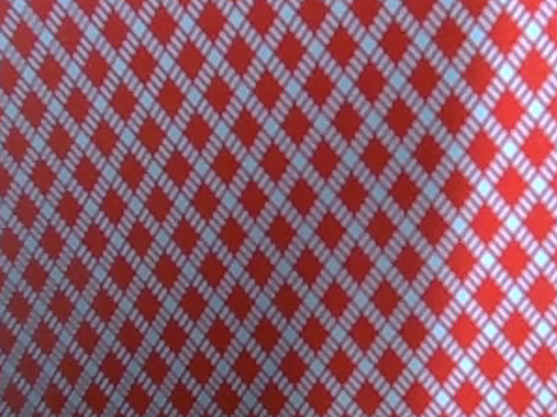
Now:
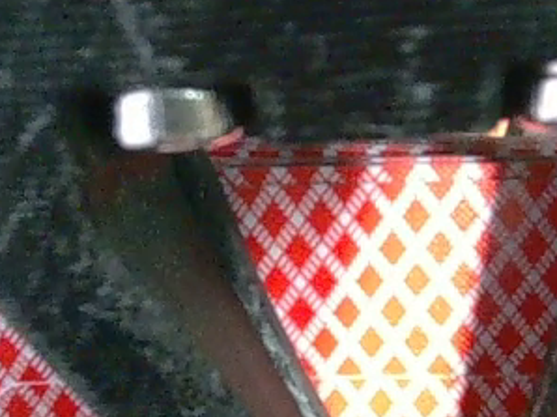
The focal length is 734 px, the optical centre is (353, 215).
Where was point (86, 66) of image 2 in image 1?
moved
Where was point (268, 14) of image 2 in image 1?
moved
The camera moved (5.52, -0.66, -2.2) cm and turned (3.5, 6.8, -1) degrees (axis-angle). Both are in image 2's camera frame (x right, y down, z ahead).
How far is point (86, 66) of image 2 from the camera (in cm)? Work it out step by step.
In image 1: it moved, so can't triangulate
Estimated depth ≈ 3.7 cm
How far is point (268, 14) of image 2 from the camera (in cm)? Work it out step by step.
In image 1: it moved, so can't triangulate
Estimated depth ≈ 3.6 cm
